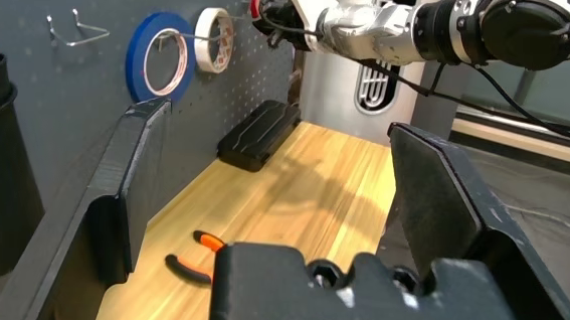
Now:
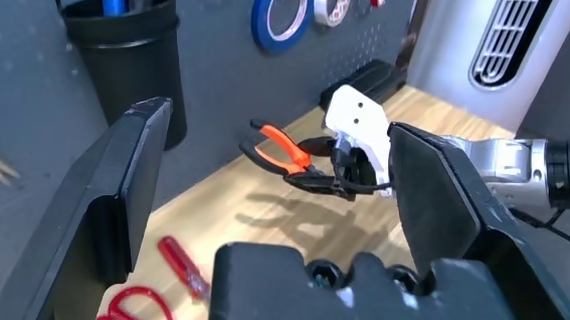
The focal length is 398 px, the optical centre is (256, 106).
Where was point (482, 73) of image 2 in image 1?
[365, 99]
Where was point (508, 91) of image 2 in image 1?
[390, 111]
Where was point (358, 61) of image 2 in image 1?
[251, 105]
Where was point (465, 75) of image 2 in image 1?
[352, 103]
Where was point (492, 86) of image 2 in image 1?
[376, 109]
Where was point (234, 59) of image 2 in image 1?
[111, 124]
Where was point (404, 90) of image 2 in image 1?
[300, 126]
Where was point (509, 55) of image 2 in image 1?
[385, 79]
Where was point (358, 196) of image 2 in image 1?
hidden
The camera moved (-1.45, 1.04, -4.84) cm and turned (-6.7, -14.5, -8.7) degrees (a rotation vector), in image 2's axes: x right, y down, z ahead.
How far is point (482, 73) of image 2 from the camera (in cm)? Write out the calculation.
In image 1: (365, 99)
Lens distortion: small
Without the rotation = (365, 99) rotated by (6.7, 14.5, 8.7) degrees = (489, 76)
Shift in x = 489 - 482 = 7 px, too small to triangulate
Estimated depth: about 107.2 cm
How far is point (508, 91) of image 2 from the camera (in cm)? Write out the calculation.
In image 1: (390, 111)
Lens distortion: small
Without the rotation = (390, 111) rotated by (6.7, 14.5, 8.7) degrees = (517, 93)
Shift in x = 517 - 508 = 9 px, too small to triangulate
Estimated depth: about 104.1 cm
